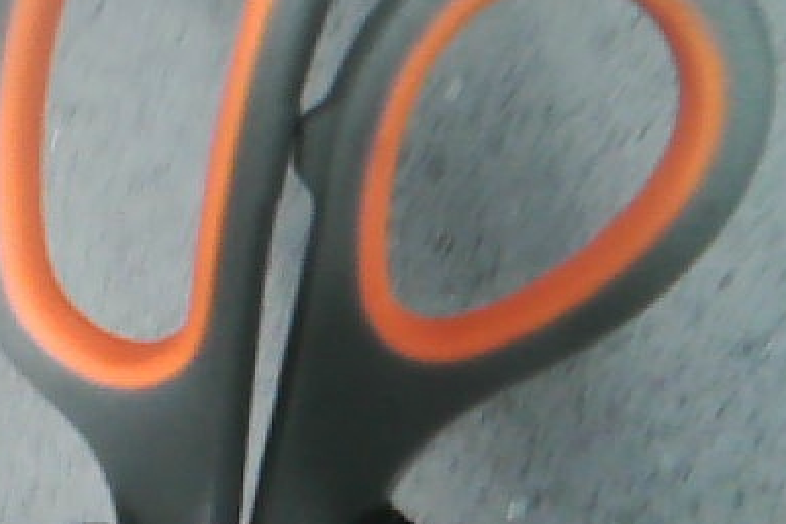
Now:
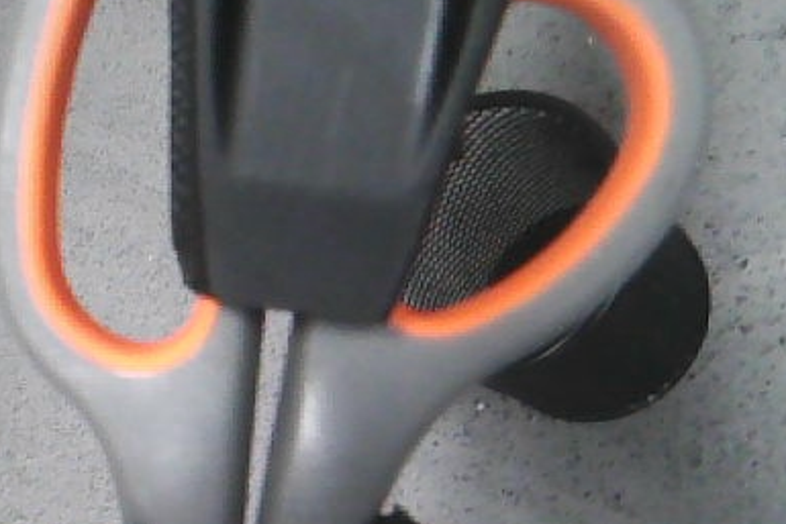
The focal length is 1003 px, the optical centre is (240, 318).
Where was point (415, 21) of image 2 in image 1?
moved
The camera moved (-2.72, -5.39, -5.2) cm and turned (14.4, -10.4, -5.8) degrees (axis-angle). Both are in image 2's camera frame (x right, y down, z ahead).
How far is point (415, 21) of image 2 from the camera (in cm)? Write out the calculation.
In image 1: it moved, so can't triangulate
Depth ~ 9.7 cm
